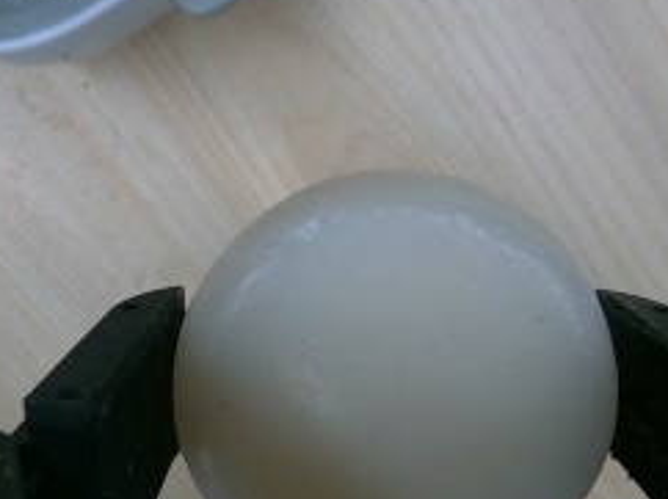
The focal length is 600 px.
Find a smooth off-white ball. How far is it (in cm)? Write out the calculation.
Position in the image: (396, 379)
Endpoints: (175, 384), (614, 384)
Size in the image = 614 - 175 = 439 px
True size ≈ 6.2 cm
Depth = focal length × true size / size in the image = 600 × 6.2 / 439 = 8.5 cm
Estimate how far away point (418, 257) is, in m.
0.077
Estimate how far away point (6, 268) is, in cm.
20.2
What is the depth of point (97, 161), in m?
0.196
